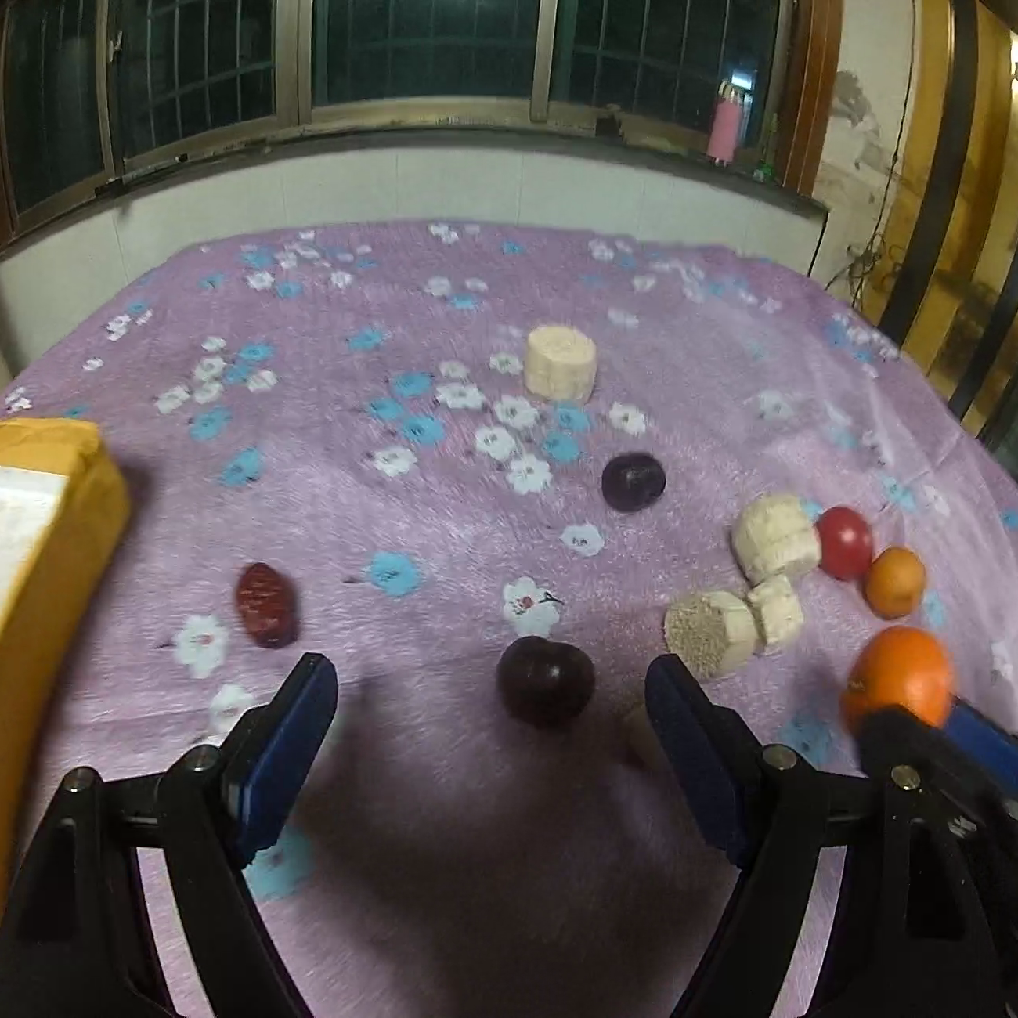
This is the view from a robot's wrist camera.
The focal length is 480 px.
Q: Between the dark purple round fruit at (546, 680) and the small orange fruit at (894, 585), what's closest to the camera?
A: dark purple round fruit
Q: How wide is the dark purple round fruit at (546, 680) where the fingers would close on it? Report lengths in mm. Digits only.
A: 26
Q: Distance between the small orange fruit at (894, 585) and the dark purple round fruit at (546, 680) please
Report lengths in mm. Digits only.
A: 147
